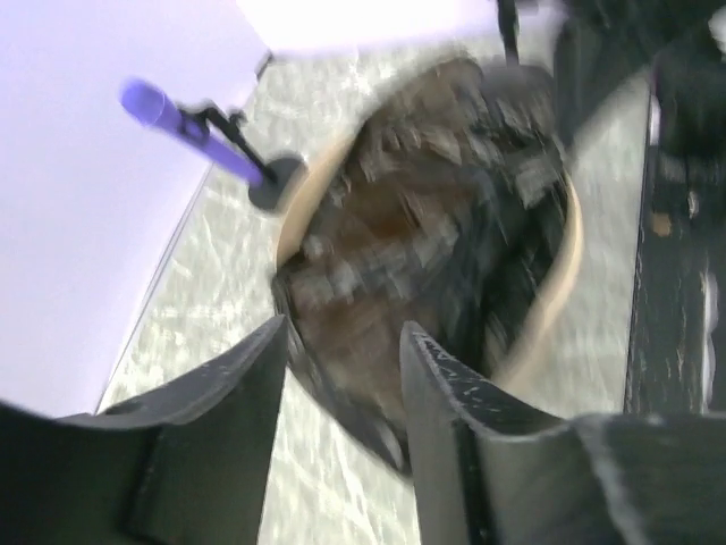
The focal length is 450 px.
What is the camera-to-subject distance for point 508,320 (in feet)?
0.927

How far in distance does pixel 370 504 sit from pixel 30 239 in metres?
0.580

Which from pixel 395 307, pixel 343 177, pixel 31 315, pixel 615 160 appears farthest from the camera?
pixel 31 315

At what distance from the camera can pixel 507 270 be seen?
0.948 feet

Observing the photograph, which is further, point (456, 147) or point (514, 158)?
point (456, 147)

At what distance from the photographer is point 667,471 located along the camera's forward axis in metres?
0.031

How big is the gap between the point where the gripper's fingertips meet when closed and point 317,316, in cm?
17.3

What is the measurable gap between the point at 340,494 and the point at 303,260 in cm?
30.5

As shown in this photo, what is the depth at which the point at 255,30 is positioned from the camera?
91.7cm

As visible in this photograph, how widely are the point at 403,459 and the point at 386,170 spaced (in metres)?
0.219

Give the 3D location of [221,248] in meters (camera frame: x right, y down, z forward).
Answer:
(-0.237, -0.046, 0.753)

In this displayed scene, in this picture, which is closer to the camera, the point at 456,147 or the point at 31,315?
the point at 456,147

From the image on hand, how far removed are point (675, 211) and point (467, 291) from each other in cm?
37.1

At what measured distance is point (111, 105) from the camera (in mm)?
697

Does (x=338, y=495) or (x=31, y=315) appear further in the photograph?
(x=31, y=315)

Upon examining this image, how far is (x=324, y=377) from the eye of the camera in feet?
1.029

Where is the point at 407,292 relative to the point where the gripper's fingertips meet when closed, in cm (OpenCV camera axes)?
(3.7, -0.6, 14.7)

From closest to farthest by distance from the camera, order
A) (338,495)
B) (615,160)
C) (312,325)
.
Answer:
(312,325), (338,495), (615,160)

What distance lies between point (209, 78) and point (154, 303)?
0.440m

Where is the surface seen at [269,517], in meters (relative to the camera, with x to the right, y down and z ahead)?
(-0.111, 0.292, 0.532)

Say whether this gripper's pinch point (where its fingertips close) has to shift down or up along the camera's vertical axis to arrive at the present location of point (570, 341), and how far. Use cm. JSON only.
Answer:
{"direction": "down", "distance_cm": 5.5}

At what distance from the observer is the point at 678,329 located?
1.492ft

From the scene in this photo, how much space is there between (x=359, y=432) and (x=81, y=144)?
2.077 ft

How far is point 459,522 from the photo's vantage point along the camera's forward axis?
7.0 cm

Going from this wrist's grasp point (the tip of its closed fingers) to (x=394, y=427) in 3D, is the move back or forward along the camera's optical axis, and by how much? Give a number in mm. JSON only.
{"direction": "forward", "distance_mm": 136}

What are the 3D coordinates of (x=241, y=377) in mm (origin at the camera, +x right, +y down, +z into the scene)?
(-25, 22, 94)

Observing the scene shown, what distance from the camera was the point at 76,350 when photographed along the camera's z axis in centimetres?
69.1
